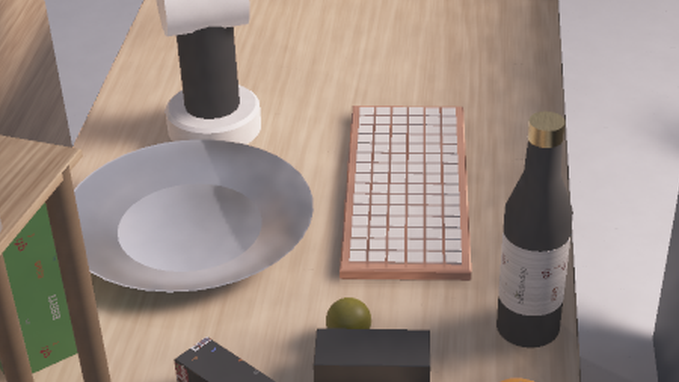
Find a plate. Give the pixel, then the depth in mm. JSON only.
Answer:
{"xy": [190, 215], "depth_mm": 1328}

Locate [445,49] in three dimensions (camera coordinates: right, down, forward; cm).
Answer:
(13.6, -18.1, 160.4)

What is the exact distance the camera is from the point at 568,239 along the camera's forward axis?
109.9 cm

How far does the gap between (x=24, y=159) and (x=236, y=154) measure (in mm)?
502

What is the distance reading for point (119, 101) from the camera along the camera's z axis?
151.9 cm

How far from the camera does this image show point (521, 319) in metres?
1.140

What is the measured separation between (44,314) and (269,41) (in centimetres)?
61.4

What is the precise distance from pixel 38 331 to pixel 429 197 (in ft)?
1.407

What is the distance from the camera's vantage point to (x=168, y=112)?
143.5cm

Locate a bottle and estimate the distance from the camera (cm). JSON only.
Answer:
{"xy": [536, 240], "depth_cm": 108.3}

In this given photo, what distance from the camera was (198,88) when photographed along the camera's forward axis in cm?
139.8

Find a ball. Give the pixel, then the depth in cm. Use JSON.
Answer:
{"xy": [349, 314], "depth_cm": 114.3}

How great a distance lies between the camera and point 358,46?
1.615 meters

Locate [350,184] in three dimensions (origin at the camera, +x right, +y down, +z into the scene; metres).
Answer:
(0.012, -0.006, 1.348)

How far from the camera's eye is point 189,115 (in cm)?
142.7

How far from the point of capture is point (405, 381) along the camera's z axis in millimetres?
1102
